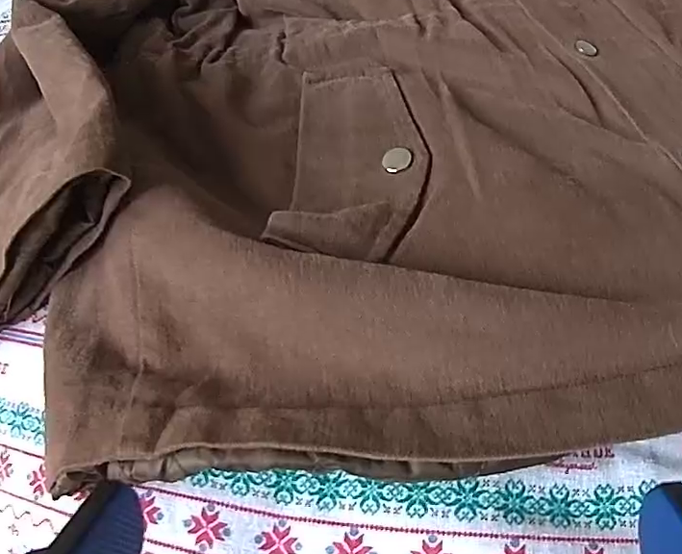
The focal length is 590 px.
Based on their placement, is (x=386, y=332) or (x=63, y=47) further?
(x=63, y=47)

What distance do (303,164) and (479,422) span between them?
0.537 ft

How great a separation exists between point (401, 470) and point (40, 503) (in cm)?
16.6

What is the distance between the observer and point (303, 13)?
38.6cm

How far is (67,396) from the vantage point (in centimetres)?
21.3

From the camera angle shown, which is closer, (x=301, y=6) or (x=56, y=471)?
(x=56, y=471)

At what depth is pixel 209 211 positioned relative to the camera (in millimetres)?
262

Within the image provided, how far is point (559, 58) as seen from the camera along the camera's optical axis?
327mm

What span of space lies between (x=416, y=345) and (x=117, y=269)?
13.6cm

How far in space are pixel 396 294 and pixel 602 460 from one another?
10.5cm

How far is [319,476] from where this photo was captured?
0.719 ft

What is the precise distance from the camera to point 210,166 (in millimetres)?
299

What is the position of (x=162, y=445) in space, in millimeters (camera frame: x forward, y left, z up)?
(192, 62, -57)

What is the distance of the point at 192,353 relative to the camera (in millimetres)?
222

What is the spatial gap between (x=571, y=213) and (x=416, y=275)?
0.097m

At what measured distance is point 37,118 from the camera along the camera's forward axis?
374mm

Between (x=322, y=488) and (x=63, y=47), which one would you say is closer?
(x=322, y=488)

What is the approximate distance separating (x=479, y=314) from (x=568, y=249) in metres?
0.071

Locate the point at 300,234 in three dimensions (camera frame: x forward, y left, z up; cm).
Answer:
(25.6, 1.8, 1.9)

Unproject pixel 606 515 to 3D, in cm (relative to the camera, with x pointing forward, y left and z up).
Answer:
(19.5, -10.0, -9.0)

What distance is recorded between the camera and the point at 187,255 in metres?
0.242
